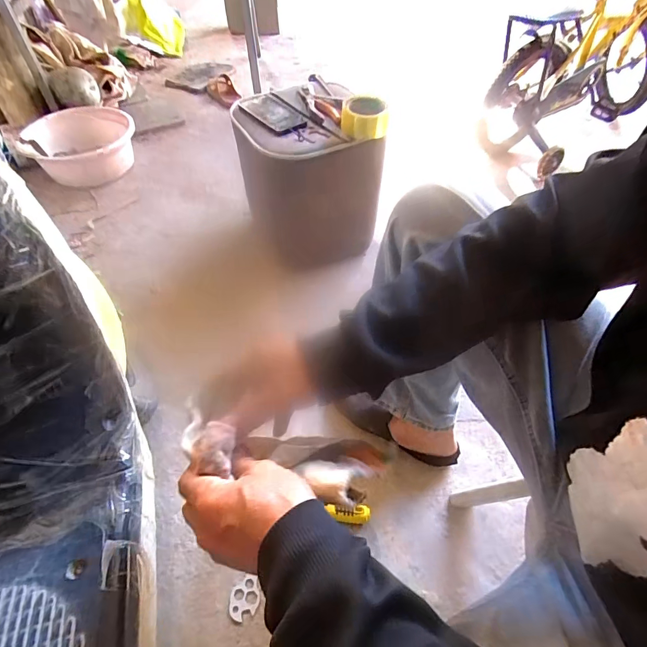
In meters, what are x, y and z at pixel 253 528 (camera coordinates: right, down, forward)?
(-0.045, 0.133, 0.249)

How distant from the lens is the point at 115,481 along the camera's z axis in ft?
1.23

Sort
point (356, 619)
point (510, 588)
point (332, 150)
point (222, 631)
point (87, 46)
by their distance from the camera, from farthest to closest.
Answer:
point (87, 46) → point (332, 150) → point (222, 631) → point (510, 588) → point (356, 619)

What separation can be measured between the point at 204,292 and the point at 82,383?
26.46 inches

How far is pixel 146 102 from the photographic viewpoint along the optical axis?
1.46 meters

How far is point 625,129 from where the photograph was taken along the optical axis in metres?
1.40

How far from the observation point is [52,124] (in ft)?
3.84

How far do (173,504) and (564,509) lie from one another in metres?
0.58

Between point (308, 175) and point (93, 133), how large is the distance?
2.744 feet

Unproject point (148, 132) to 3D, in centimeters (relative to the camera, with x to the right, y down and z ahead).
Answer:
(-58.7, -63.7, 135.3)

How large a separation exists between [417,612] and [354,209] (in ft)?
2.87

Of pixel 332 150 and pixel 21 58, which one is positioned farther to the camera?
pixel 21 58

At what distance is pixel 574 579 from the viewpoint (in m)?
0.32

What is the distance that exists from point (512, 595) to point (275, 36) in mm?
2295

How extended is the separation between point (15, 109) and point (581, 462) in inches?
65.27

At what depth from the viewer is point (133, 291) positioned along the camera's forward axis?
3.171 ft

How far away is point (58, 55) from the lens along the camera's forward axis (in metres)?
1.41

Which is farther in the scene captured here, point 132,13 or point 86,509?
point 132,13

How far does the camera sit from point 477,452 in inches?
28.48

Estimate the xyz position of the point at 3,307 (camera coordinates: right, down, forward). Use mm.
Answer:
(-233, -11, 287)

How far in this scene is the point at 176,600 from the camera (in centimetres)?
56.6

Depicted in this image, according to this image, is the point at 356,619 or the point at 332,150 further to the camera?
the point at 332,150

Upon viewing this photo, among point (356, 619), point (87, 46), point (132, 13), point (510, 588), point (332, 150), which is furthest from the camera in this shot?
point (132, 13)
